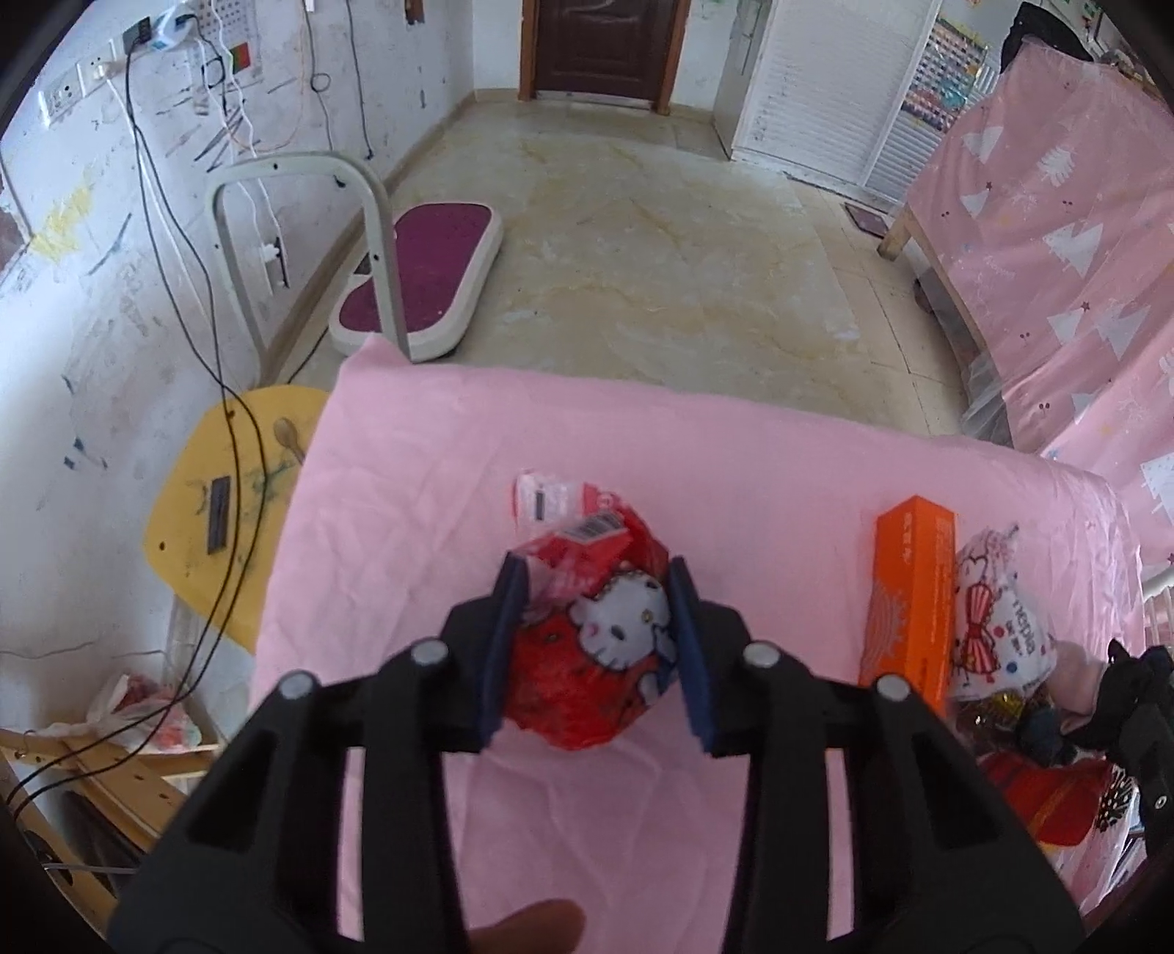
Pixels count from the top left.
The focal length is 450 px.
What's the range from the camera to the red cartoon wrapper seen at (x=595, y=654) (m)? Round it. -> The red cartoon wrapper seen at (x=595, y=654) is at a depth of 0.09 meters.
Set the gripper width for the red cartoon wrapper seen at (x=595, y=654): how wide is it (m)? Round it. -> The real-world width of the red cartoon wrapper seen at (x=595, y=654) is close to 0.03 meters.
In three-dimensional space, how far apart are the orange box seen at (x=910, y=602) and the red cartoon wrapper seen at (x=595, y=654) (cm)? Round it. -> The vector from the orange box seen at (x=910, y=602) to the red cartoon wrapper seen at (x=595, y=654) has a length of 10 centimeters.
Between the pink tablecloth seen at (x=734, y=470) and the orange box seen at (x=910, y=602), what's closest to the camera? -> Out of the pink tablecloth seen at (x=734, y=470) and the orange box seen at (x=910, y=602), closest to the camera is the orange box.
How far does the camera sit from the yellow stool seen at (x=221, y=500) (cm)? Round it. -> The yellow stool seen at (x=221, y=500) sits 43 centimeters from the camera.
